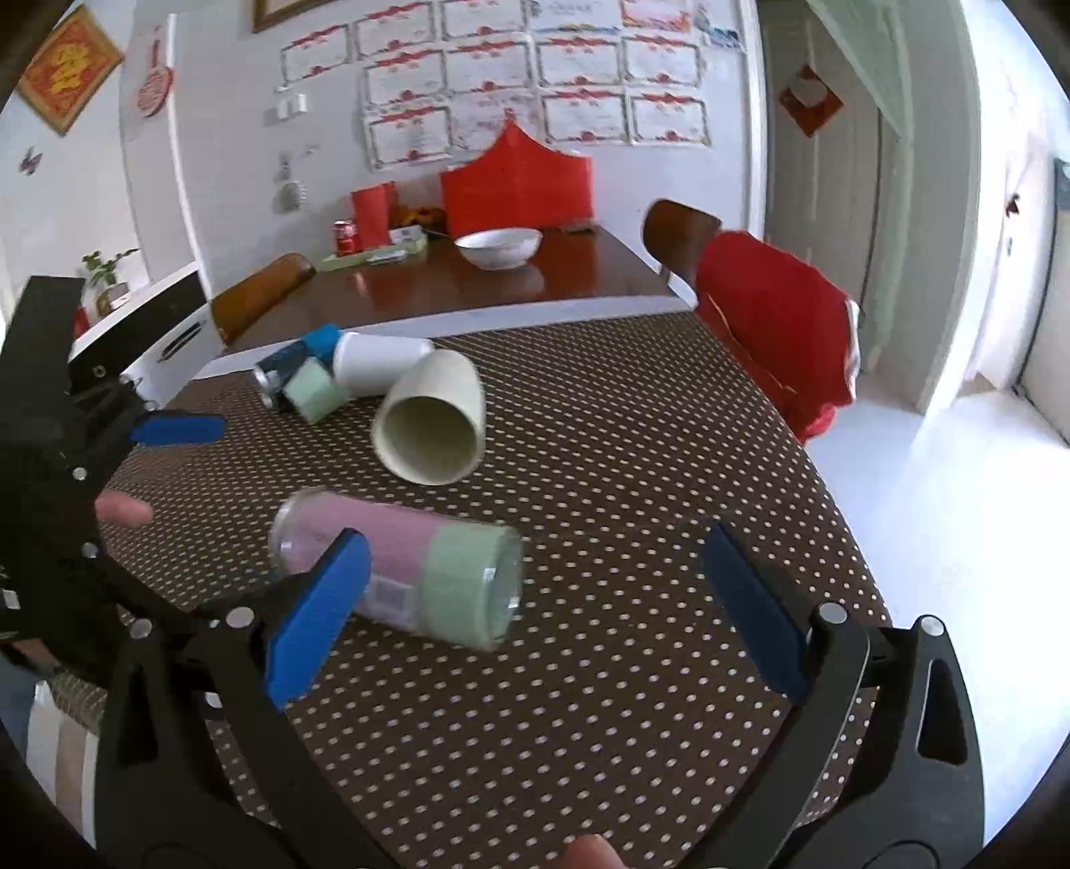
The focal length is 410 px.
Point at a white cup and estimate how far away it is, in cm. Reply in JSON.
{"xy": [382, 361], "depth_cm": 38.8}
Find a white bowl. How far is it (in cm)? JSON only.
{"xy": [499, 246], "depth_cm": 73.5}
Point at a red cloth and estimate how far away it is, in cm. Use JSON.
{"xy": [776, 328], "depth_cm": 51.9}
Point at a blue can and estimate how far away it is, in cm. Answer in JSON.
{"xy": [288, 368], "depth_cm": 40.0}
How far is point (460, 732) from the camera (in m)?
0.161
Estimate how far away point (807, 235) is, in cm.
180.0
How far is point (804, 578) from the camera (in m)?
0.208
